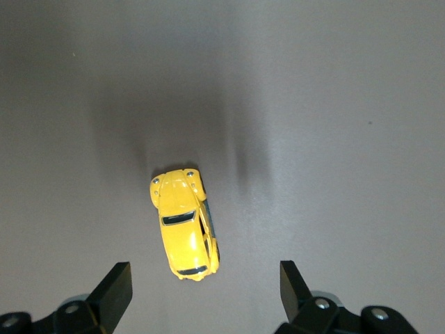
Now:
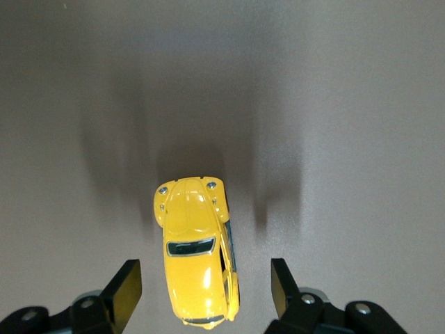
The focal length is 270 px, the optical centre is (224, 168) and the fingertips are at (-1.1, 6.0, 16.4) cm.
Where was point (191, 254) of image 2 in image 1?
[179, 222]
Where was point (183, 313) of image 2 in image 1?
[178, 266]
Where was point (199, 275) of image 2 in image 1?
[186, 237]
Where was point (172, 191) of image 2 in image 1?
[162, 181]
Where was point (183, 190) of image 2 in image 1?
[170, 179]
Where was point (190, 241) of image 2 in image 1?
[178, 214]
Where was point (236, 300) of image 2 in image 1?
[216, 256]
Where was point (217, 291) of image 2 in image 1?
[200, 247]
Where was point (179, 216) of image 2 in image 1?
[169, 197]
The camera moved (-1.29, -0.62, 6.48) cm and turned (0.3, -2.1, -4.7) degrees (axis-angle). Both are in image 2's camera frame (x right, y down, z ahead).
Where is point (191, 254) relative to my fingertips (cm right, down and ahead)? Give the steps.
Same point in image 1: (179, 222)
Lens distortion: small
Corrected for the turn = (179, 222) rotated by (-0.3, 2.1, 4.7) degrees = (185, 220)
Disparity in y = 220 - 254 = -34 px
Pixels from centre = 220 - 168 = 52 px
Depth = (focal length * move down - pixels from centre * move ahead) / disparity = (270 * (-0.62) - 52 * 6.48) / (-34) = (-167.4 - 336.96) / (-34) = -504.36 / (-34) = 14.8 cm
Right of the camera = (x - centre x) * depth / focal length = (191 - 224) * 14.8 / 270 = -1.8 cm
Down from the camera = (y - centre y) * depth / focal length = (254 - 168) * 14.8 / 270 = 4.7 cm
Offset = (right, down, depth) - fingertips = (-1.8, 4.7, 14.8) - (-1.1, 6.0, 16.4) = (-0.7, -1.3, -1.6) cm
Between the fingers? maybe
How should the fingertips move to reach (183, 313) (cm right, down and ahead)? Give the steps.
Same point in image 1: (178, 266)
Lens distortion: small
Corrected for the turn = (178, 266) rotated by (-0.3, 2.1, 4.7) degrees = (180, 263)
Disparity in y = 263 - 313 = -50 px
Pixels from centre = 263 - 168 = 95 px
Depth = (focal length * move down - pixels from centre * move ahead) / disparity = (270 * (-0.62) - 95 * 6.48) / (-50) = (-167.4 - 615.6) / (-50) = -783 / (-50) = 15.7 cm
Right of the camera = (x - centre x) * depth / focal length = (183 - 224) * 15.7 / 270 = -2.4 cm
Down from the camera = (y - centre y) * depth / focal length = (313 - 168) * 15.7 / 270 = 8.4 cm
Offset = (right, down, depth) - fingertips = (-2.4, 8.4, 15.7) - (-1.1, 6.0, 16.4) = (-1.3, 2.4, -0.7) cm
Between the fingers? no
